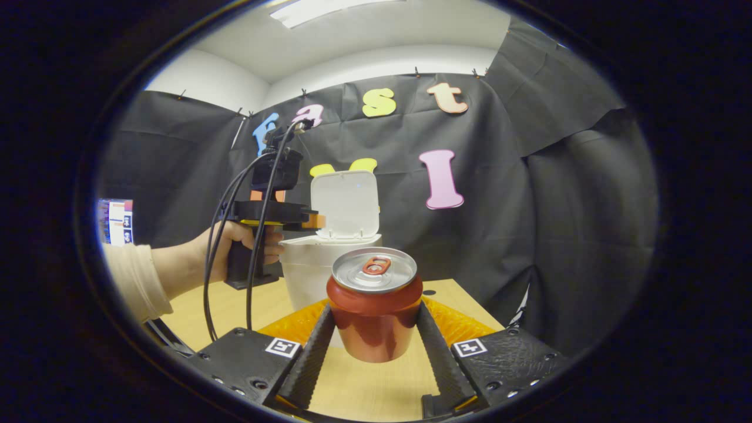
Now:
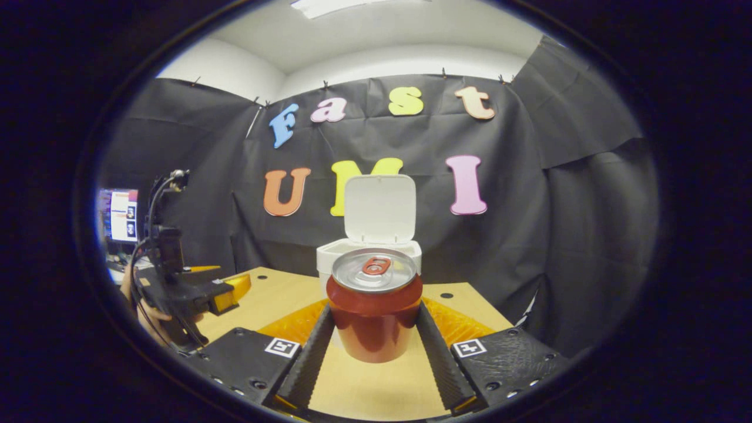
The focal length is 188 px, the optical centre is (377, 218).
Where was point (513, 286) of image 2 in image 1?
[501, 281]
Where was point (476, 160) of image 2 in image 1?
[449, 153]
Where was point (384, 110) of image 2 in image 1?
[358, 113]
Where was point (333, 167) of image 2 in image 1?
[312, 171]
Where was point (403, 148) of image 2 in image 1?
[378, 148]
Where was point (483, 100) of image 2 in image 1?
[455, 94]
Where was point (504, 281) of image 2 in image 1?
[491, 276]
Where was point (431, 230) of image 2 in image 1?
[407, 226]
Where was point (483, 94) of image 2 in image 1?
[456, 89]
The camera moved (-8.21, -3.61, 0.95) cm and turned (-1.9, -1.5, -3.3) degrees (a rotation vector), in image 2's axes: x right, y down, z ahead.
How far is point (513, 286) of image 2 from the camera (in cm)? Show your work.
Match in image 1: (501, 281)
Lens distortion: too large to triangulate
Depth by eye ≈ 67.6 cm
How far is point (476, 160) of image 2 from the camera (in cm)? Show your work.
Match in image 1: (449, 153)
Lens distortion: too large to triangulate
Depth by eye ≈ 72.9 cm
